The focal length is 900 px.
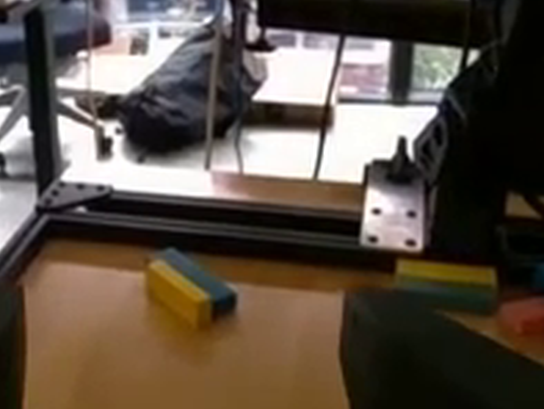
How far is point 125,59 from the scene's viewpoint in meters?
3.58

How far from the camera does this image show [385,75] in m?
3.51

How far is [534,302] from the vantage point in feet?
2.38

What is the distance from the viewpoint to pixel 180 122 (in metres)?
3.25

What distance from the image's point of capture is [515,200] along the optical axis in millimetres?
869

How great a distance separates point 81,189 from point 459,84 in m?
0.36

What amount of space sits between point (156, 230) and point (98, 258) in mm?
58

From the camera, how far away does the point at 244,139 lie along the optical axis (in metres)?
3.22

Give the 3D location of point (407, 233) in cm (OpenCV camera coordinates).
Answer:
(11.0, 2.4, 80.3)

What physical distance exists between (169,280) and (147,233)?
0.10 meters

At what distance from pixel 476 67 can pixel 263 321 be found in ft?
0.81

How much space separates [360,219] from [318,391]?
233 millimetres

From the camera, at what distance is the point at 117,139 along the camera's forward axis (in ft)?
11.04

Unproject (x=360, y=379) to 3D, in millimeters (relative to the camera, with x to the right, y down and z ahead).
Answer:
(9, 19, 103)

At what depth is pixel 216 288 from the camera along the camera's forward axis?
0.71m

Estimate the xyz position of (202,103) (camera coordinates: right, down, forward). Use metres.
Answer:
(-0.264, -0.373, 3.326)

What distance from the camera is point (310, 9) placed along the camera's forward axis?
3.674 feet

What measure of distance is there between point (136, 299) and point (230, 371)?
0.393 ft
